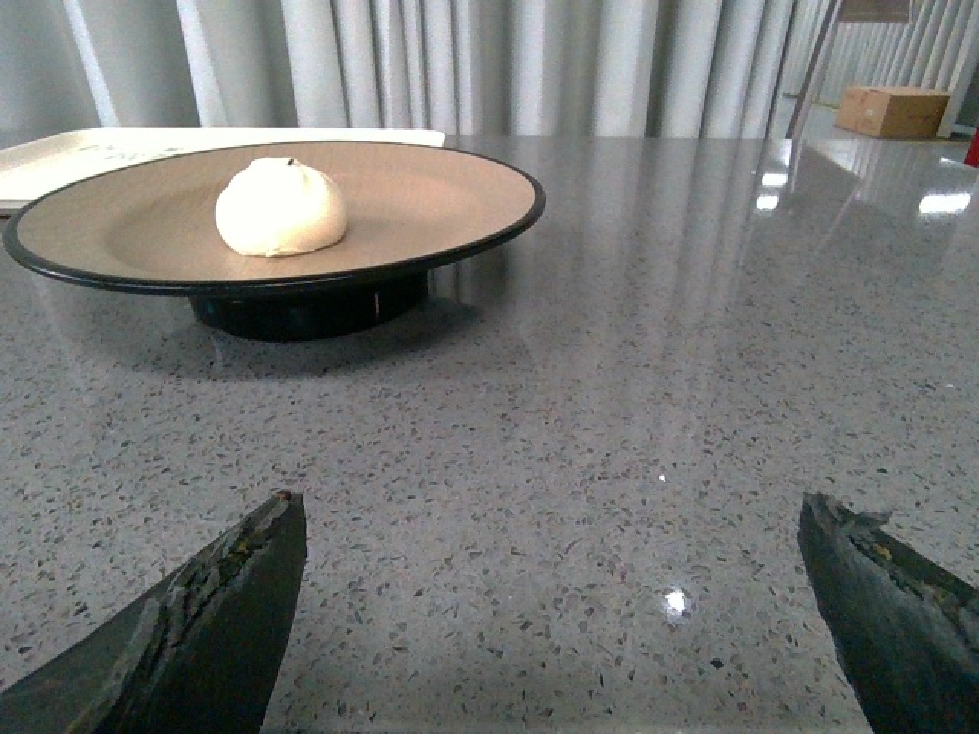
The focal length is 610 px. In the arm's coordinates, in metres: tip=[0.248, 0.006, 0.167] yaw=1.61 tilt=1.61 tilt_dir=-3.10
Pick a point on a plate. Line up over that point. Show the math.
Plate: pixel (130, 228)
Going straight down, the gripper lands at: (535, 700)
Gap right in the image ~ -0.179 m
Gap up in the image ~ 0.204 m
Image right, in the arm's axes = (cos(yaw), sin(yaw)) = (cos(1.61), sin(1.61)) = (-0.039, 0.999)
Image up, in the arm's axes = (-sin(yaw), cos(yaw)) = (-0.999, -0.039)
Move = gap right * image right + gap up * image up = -0.179 * (-0.039, 0.999) + 0.204 * (-0.999, -0.039) = (-0.197, -0.187) m
Target = tip + move = (0.248, 0.006) + (-0.197, -0.187) = (0.051, -0.181) m
Length of the move = sqrt((-0.197)**2 + (-0.187)**2) = 0.272 m
Lined up already (within 0.02 m)? 0.272 >= 0.02, so no
